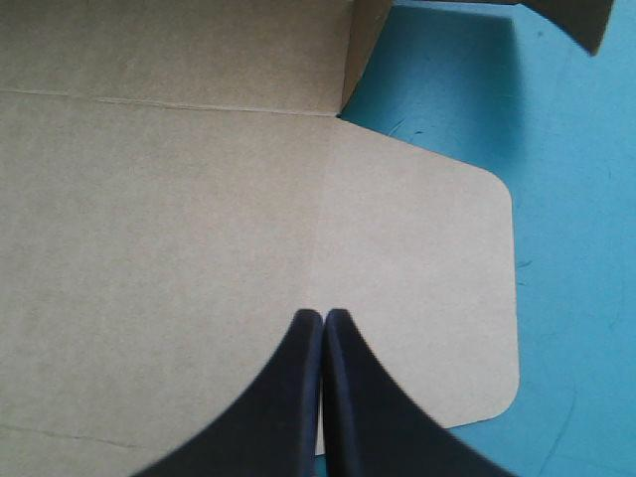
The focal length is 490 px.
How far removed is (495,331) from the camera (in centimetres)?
22.8

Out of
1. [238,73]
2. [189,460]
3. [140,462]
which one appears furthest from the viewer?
[238,73]

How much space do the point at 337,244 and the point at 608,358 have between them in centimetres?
13.3

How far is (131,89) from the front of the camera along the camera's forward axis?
0.967 ft

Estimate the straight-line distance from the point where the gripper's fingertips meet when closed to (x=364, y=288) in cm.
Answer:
11.8

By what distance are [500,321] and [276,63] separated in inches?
7.63

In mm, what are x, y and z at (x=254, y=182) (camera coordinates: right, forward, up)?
(-33, 265, 18)

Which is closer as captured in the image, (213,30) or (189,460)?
(189,460)

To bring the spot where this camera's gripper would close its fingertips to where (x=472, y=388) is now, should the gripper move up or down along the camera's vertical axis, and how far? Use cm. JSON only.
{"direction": "down", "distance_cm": 4.4}

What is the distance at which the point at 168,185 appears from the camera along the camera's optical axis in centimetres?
26.5

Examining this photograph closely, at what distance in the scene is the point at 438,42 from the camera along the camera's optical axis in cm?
30.7

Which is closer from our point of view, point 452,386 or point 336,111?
point 452,386

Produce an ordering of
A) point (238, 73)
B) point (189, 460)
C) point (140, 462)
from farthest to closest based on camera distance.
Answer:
point (238, 73)
point (140, 462)
point (189, 460)

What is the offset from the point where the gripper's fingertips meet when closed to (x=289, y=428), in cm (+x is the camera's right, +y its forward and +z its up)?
(-0.5, -5.2, 0.2)

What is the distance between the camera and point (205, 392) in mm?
220

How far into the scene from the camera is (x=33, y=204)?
263mm

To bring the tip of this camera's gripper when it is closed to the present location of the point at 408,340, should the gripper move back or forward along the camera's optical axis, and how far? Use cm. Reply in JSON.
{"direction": "forward", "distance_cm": 10.5}

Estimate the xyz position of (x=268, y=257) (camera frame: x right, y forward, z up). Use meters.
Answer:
(-0.024, 0.246, -0.021)

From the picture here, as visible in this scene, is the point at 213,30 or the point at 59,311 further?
the point at 213,30

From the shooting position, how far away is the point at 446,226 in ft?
0.826

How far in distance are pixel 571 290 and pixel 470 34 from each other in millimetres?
168

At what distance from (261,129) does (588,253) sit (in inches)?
7.18

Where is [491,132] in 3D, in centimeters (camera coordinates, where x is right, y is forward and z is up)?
(9.8, 27.7, 4.6)

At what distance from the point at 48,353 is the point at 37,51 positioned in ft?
0.631

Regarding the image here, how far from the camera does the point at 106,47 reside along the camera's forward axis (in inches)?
12.22

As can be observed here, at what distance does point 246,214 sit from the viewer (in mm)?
257

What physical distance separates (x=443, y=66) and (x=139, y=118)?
183 mm
